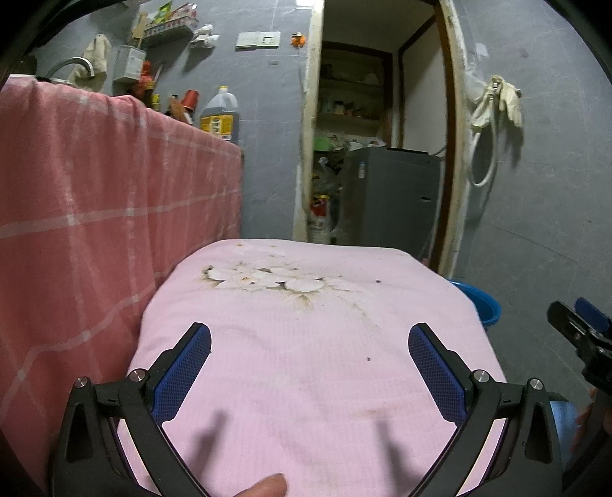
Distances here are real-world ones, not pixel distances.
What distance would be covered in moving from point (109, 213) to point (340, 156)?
173.7 cm

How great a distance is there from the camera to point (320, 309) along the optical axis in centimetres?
25.7

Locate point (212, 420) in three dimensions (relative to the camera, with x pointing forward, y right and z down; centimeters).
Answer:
(12.5, -6.6, 11.3)

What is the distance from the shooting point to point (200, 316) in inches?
9.10

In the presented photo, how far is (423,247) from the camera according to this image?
1352 mm

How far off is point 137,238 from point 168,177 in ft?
0.381

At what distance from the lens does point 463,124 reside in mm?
776

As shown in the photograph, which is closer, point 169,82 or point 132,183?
point 132,183

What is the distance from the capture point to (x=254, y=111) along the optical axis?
0.737 meters

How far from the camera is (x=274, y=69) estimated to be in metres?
0.681

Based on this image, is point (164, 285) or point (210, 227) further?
point (210, 227)

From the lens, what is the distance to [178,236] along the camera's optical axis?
0.371m

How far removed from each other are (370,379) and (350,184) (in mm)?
1457

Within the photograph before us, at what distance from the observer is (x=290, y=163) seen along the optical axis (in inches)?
32.20

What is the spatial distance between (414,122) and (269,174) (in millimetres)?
1451

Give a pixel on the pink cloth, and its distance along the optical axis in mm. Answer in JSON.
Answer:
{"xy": [306, 382], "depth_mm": 168}

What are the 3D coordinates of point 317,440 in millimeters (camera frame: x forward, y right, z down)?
(120, 7, 120)

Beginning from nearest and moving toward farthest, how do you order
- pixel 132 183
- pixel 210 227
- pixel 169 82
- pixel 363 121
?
pixel 132 183
pixel 210 227
pixel 169 82
pixel 363 121
